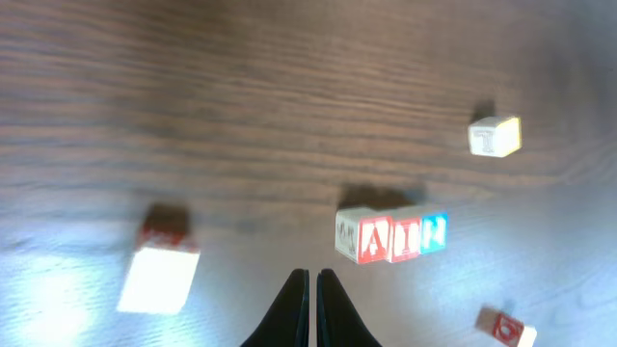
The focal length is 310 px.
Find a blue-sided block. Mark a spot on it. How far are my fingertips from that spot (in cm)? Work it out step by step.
Where the fingertips would meet: pixel (307, 285), depth: about 9.5 cm
Blue-sided block: pixel (434, 234), depth: about 25.4 cm
Ahead = object depth - fingertip depth = 25.4 - 9.5 = 15.9 cm
Right of the fingertips: about 10.1 cm
Down from the fingertips: about 1.5 cm
Distance = sqrt(ahead^2 + right^2 + down^2) = sqrt(15.9^2 + 10.1^2 + 1.5^2) = 18.9 cm
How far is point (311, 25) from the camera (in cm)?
21.1
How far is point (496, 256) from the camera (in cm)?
35.8
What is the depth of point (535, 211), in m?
0.39
